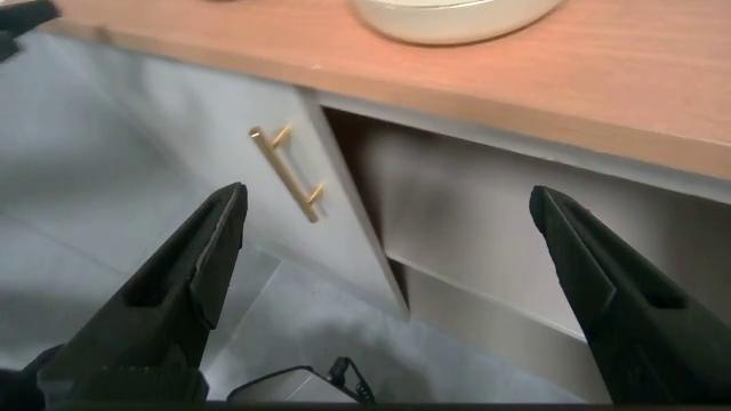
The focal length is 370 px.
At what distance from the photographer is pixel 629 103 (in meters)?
0.177

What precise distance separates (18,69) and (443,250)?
603 millimetres

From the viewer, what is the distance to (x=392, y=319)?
3.016 feet

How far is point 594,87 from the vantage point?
0.620 ft

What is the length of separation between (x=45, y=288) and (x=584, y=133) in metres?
0.738

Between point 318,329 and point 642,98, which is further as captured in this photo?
point 318,329

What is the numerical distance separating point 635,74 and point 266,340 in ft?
3.257

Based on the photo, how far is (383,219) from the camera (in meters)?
0.608

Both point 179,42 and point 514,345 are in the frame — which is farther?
point 514,345

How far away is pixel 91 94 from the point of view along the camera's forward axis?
53.2 cm

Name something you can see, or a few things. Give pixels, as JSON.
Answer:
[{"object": "dish", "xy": [450, 14]}, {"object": "handle", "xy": [283, 175]}]

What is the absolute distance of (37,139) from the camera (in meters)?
0.506

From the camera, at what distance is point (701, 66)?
0.182 meters

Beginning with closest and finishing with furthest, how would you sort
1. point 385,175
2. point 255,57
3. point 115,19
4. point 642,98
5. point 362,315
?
point 642,98, point 255,57, point 115,19, point 385,175, point 362,315

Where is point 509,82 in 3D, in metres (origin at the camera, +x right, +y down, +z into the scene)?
(0.079, -0.067, 0.204)

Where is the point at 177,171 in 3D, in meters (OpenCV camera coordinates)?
(-0.335, -0.061, 0.676)

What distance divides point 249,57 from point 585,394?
74.7 cm

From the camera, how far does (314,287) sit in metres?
1.026
